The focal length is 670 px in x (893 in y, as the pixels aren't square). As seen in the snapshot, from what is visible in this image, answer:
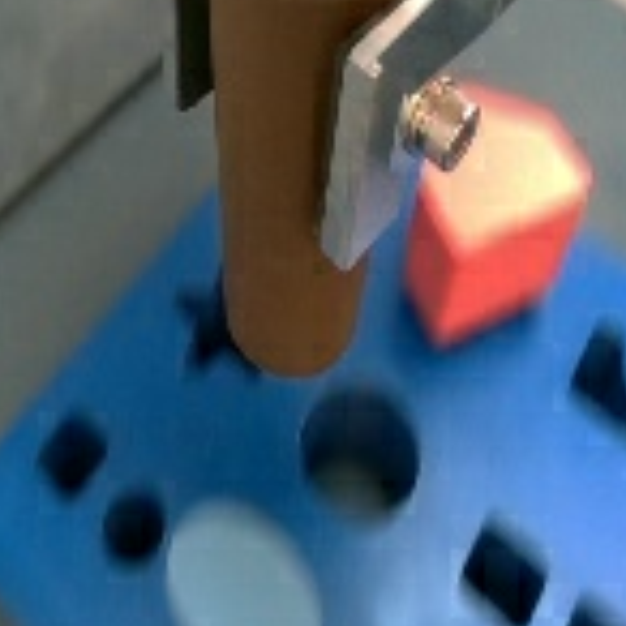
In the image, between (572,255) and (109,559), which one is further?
(572,255)

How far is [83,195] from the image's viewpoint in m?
0.36

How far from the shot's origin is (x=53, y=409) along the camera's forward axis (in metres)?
0.25

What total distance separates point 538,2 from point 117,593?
375mm

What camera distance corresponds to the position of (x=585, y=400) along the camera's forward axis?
0.29m

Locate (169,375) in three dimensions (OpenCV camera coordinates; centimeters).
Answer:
(-5.6, 1.8, 25.8)

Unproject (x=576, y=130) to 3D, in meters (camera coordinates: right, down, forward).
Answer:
(0.147, -0.077, 0.393)

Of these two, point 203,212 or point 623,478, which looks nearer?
point 623,478

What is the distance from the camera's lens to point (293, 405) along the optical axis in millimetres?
255

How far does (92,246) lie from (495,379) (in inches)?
8.21

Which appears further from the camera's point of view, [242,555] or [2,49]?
[2,49]

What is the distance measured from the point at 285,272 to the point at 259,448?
96 millimetres

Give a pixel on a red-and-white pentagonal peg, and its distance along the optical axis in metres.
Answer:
(499, 220), 0.230 metres

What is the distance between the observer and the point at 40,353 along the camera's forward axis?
317mm

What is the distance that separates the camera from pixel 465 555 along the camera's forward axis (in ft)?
0.77

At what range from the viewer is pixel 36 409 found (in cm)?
24.9

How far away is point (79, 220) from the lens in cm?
35.4

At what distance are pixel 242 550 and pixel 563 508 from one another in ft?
0.40
